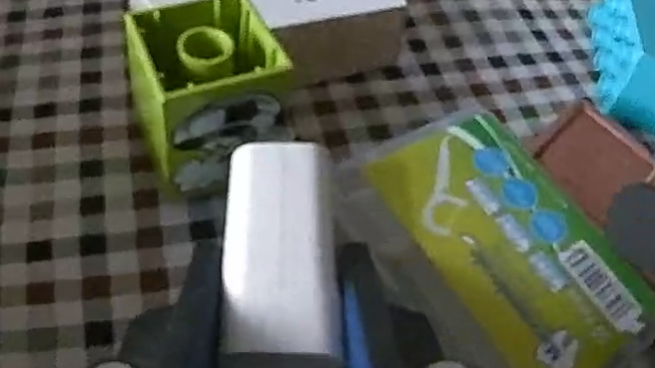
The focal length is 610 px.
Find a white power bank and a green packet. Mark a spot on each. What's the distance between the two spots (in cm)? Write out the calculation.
White power bank: at (278, 261), depth ≈ 10.6 cm
Green packet: at (472, 234), depth ≈ 12.6 cm
Gap in the image plane ≈ 4.2 cm
Depth gap = 12.6 − 10.6 = 2.0 cm
Straight-line distance = √(gap in the image plane² + depth gap²) = √(4.2² + 2.0²) = 4.7 cm
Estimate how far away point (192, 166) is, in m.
0.143
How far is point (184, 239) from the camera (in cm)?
14.8
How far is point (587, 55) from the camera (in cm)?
21.7
